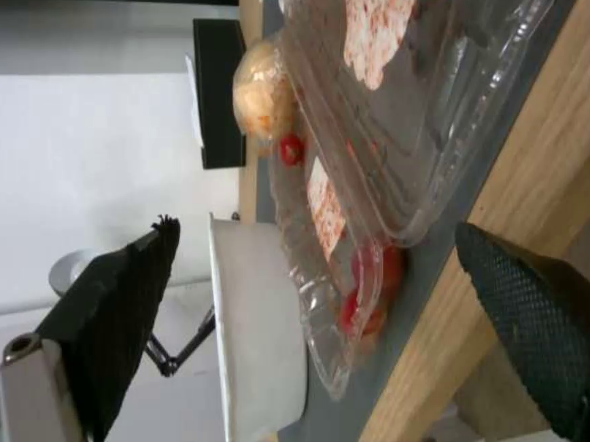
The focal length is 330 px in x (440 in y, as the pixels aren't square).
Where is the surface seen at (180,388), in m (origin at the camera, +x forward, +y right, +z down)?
(1.239, -0.437, 0.479)

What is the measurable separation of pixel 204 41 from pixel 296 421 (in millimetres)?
555

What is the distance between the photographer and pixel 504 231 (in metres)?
0.124

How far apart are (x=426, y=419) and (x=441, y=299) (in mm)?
64

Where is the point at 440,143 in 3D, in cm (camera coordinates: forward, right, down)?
(14.7, 6.4, -2.6)

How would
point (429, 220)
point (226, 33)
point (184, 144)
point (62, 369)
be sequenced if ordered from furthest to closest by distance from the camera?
point (184, 144)
point (226, 33)
point (429, 220)
point (62, 369)

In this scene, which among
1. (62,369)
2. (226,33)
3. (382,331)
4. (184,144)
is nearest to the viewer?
(62,369)

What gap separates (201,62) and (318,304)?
53.2 centimetres

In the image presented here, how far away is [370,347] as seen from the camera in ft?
0.739

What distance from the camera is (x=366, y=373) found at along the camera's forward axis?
233 millimetres

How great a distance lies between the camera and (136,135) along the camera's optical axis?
0.814m

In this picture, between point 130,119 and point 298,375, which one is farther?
point 130,119

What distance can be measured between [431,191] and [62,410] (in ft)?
0.486

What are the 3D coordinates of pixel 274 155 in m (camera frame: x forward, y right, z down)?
(0.340, -0.021, -0.051)

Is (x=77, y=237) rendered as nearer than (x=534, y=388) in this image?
No

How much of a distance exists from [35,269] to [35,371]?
1108 mm

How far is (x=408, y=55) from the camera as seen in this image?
0.503ft

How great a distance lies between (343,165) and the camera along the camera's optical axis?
0.201 m

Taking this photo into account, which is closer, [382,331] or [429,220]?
[429,220]

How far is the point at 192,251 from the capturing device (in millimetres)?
1056

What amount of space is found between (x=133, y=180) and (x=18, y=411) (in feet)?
2.970

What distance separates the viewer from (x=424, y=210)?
0.525 feet

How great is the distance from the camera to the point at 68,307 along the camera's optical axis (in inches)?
3.06
